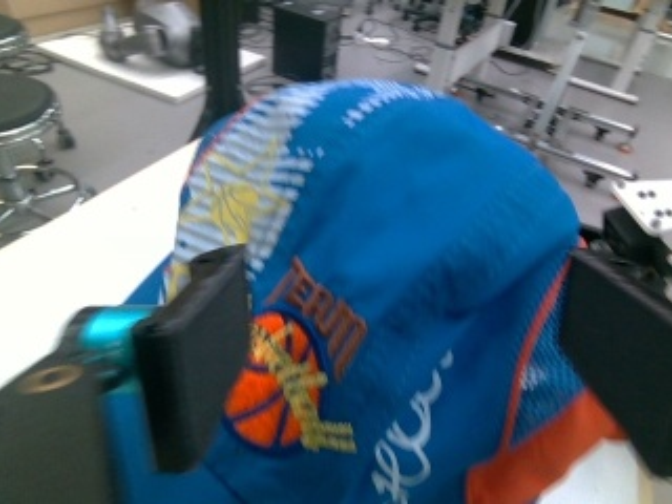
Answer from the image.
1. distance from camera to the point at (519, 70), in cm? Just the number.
309.8
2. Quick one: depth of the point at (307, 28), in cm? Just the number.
221.5
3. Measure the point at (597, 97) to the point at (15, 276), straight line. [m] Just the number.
3.465
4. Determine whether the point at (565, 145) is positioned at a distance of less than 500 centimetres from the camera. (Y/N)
Y
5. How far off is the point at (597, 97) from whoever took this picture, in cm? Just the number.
298.3
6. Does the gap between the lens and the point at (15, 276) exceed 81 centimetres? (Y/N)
N
